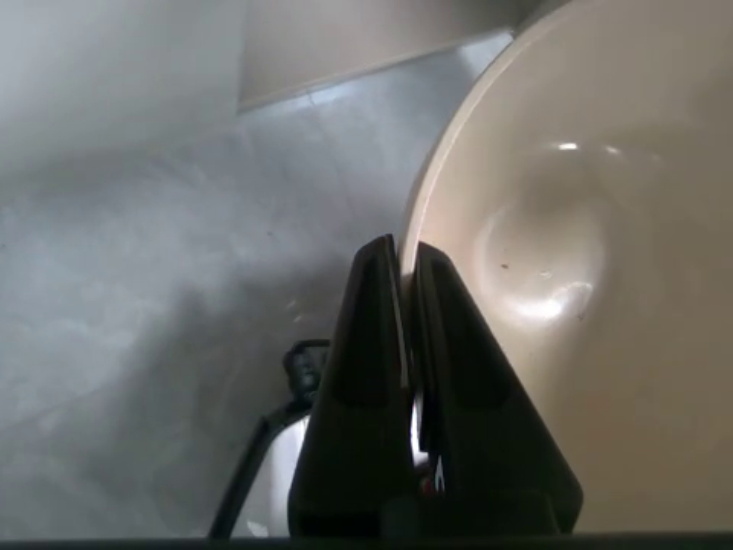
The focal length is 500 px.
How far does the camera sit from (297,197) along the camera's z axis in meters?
0.636

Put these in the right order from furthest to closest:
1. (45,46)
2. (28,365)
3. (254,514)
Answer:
1. (28,365)
2. (254,514)
3. (45,46)

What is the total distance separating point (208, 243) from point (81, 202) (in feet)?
0.480

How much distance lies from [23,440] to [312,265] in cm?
38.4

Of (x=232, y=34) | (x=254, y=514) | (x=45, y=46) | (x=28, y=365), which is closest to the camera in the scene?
(x=45, y=46)

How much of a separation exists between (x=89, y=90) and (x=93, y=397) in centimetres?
37.8

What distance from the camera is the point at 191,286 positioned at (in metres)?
0.599

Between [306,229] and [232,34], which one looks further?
[306,229]

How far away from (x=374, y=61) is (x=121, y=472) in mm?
552

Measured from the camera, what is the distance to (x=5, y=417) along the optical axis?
543 mm

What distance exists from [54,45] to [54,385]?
1.381 feet

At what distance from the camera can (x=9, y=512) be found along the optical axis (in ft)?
1.782

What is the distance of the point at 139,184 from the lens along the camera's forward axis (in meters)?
0.583

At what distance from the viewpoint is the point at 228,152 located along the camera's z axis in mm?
612

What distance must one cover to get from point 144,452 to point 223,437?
0.092 metres

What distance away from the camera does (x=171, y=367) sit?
1.945ft

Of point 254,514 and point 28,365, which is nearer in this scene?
point 254,514

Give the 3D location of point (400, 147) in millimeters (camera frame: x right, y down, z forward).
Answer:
(46, -173, 676)

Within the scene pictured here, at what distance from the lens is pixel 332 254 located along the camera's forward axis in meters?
0.649

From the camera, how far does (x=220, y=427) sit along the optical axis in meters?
0.611

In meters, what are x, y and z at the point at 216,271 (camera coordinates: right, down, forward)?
(-0.184, -0.005, 0.608)

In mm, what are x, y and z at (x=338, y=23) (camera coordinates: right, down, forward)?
(-30, -264, 523)
